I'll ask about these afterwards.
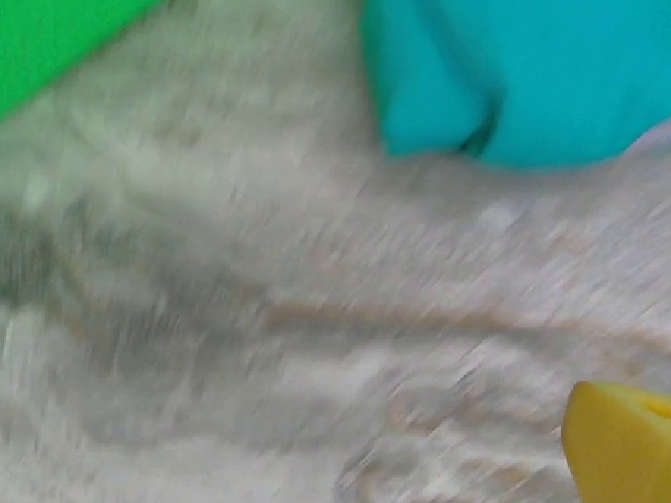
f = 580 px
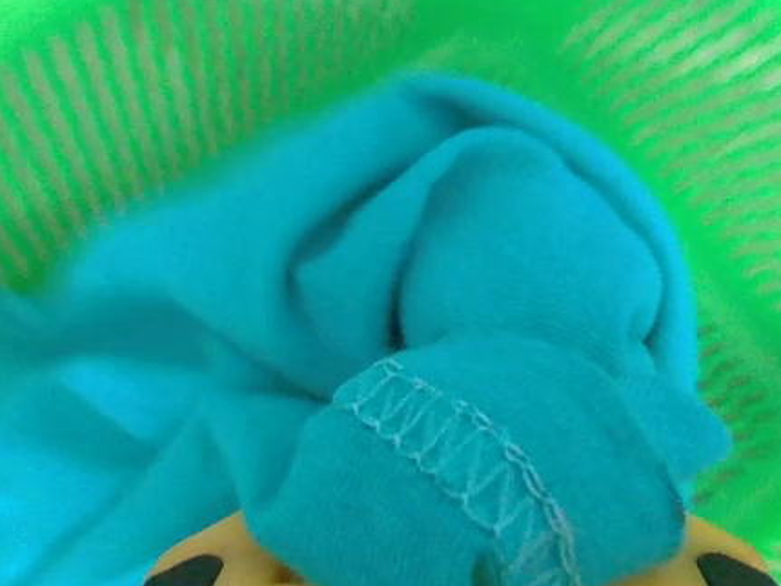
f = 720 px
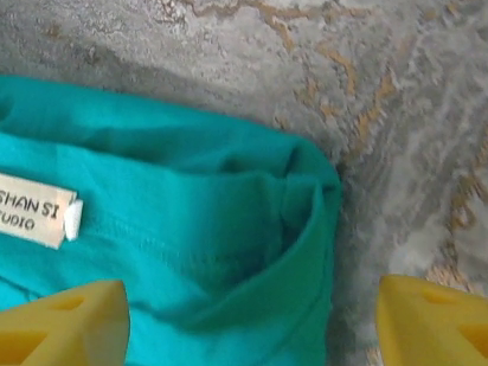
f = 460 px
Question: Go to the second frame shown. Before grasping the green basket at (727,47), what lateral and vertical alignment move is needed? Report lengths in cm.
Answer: Right: 7 cm, up: 3 cm.

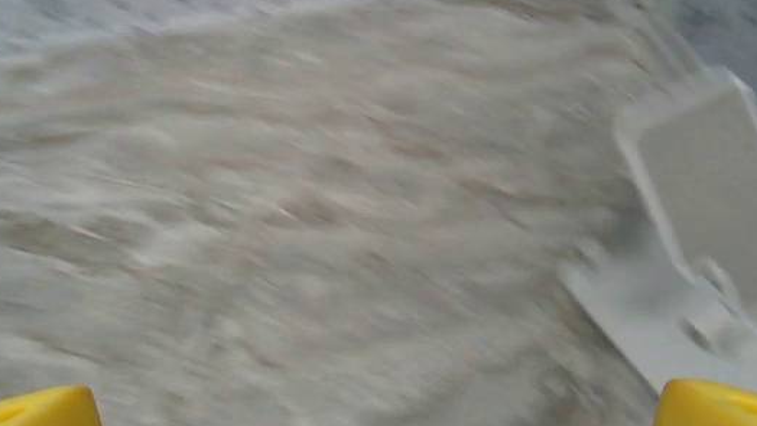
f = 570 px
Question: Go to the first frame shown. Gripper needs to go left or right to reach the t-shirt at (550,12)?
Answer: Right.

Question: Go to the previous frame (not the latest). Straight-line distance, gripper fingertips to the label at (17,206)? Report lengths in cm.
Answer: 8 cm.

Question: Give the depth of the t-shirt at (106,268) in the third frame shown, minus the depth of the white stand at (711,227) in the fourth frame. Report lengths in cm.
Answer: -10 cm.

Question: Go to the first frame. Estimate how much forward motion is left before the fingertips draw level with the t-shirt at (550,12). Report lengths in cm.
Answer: 12 cm.

